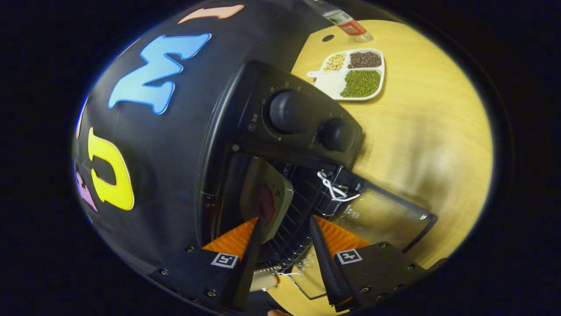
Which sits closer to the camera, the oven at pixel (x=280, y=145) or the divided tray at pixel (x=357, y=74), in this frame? The nearer one is the oven.
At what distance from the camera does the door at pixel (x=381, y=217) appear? The door at pixel (x=381, y=217) sits about 0.119 meters away.
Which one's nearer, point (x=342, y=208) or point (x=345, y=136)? That would be point (x=345, y=136).
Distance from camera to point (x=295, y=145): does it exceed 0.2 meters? no
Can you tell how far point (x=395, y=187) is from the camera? Its depth is about 0.134 meters.
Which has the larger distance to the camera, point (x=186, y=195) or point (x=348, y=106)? Point (x=186, y=195) is more distant.
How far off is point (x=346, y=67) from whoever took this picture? 0.195 meters, roughly.
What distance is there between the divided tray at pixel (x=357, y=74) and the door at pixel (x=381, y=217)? Roughly 0.257 meters.
